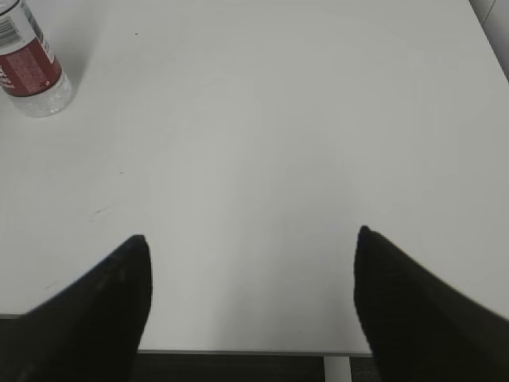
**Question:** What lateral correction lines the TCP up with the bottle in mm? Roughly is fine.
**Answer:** 212 millimeters to the left, approximately.

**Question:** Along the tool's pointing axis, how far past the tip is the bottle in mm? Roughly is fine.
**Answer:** Roughly 304 millimeters ahead of the tips.

